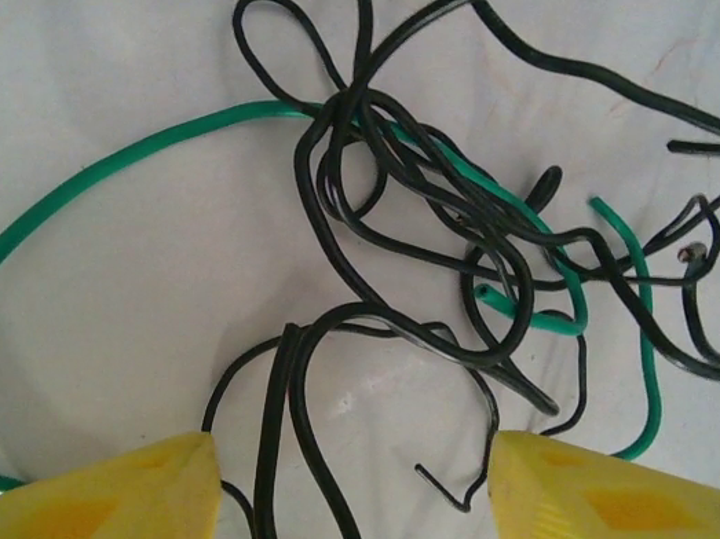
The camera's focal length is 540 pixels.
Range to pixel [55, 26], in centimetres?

From where the picture was taken, pixel [55, 26] is about 8.7 cm away.

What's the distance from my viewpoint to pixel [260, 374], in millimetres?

From the lens, pixel [260, 374] is about 109 mm away.

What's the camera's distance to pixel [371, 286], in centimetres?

Pixel [371, 286] lies at roughly 11.9 cm from the camera.

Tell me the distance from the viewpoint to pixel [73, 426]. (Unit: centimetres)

Pixel [73, 426] has a depth from the camera of 9.5 cm.

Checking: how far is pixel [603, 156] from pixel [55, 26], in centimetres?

Taking depth into account, pixel [603, 156] and pixel [55, 26] are 13.1 cm apart.

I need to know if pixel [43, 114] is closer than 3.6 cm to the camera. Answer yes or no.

no

